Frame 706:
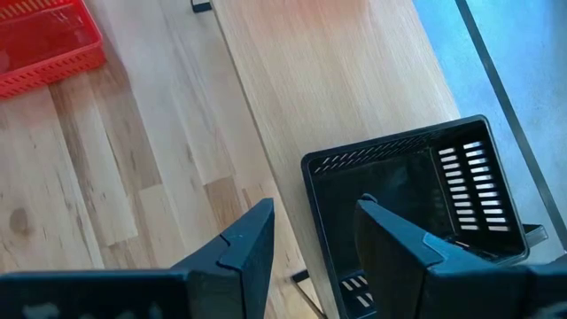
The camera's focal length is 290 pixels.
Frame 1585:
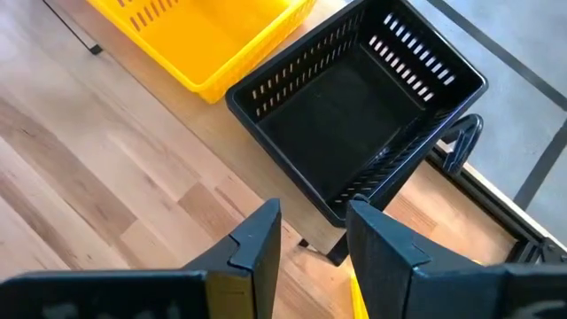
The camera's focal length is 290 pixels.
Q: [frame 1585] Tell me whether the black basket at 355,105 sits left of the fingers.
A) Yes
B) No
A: B
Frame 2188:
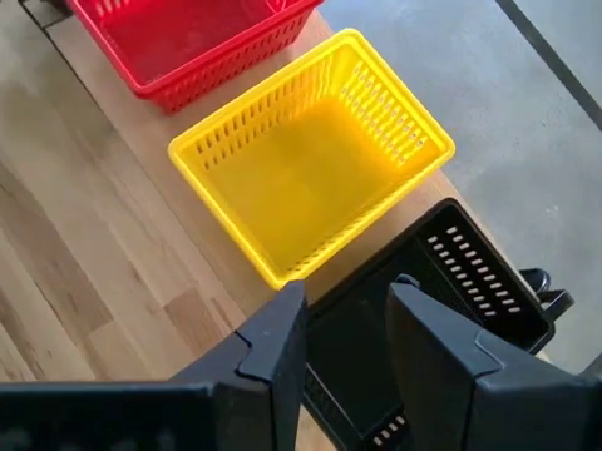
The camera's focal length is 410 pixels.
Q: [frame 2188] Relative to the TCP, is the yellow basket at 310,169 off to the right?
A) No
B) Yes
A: A
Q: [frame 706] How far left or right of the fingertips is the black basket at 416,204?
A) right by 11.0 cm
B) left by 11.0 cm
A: A
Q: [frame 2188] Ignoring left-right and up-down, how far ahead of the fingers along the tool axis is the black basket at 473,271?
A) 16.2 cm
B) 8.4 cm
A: A
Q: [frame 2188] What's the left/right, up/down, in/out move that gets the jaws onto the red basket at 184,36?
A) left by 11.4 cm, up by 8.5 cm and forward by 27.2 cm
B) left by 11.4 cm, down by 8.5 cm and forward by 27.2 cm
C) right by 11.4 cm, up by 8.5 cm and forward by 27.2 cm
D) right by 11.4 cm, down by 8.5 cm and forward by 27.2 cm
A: A
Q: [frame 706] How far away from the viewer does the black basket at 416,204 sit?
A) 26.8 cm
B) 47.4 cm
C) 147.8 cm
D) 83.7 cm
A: A
